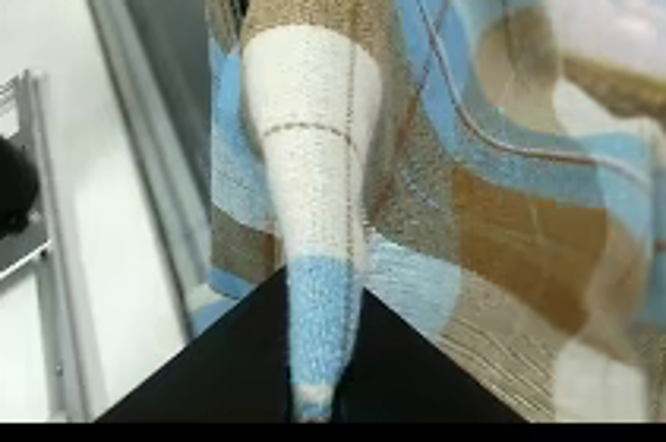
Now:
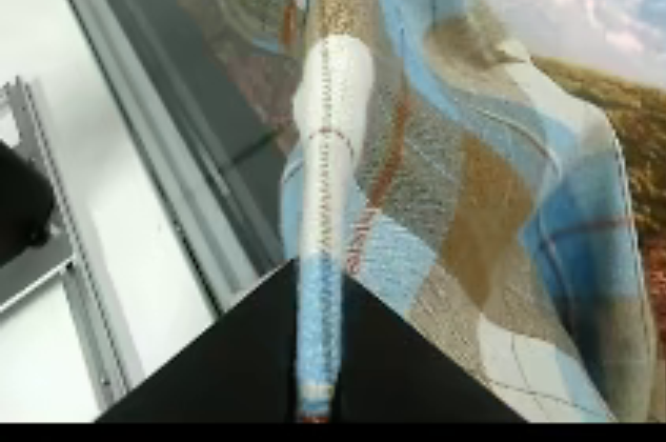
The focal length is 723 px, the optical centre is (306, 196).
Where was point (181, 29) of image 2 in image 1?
[187, 28]
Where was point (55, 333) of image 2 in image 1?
[21, 321]
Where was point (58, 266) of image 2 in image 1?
[32, 253]
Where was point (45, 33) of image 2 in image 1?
[61, 31]
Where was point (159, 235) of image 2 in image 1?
[135, 226]
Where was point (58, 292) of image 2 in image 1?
[28, 280]
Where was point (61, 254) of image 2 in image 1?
[37, 240]
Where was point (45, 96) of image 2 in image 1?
[51, 90]
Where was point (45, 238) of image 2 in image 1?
[24, 224]
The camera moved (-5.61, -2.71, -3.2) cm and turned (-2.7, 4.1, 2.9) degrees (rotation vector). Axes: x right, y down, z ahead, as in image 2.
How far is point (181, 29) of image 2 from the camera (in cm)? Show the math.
Same point in image 1: (187, 28)
Lens distortion: small
Without the rotation = (187, 28) rotated by (2.7, -4.1, -2.9) degrees = (122, -3)
Shift in x = 122 - 181 = -59 px
Pixels from centre = 122 - 306 = -184 px
Depth = (focal length * move right - pixels from centre * move ahead) / shift = (723 * (-5.61) - (-184) * (-3.2)) / (-59) = (-4056.03 - 588.8) / (-59) = -4644.83 / (-59) = 78.7 cm
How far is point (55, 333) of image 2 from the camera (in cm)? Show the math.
Same point in image 1: (21, 321)
Lens distortion: small
Without the rotation = (21, 321) rotated by (2.7, -4.1, -2.9) degrees = (-32, 305)
Shift in x = -32 - 55 = -87 px
Pixels from centre = -32 - 306 = -338 px
Depth = (focal length * move right - pixels from centre * move ahead) / shift = (723 * (-5.61) - (-338) * (-3.2)) / (-87) = (-4056.03 - 1081.6) / (-87) = -5137.63 / (-87) = 59.1 cm
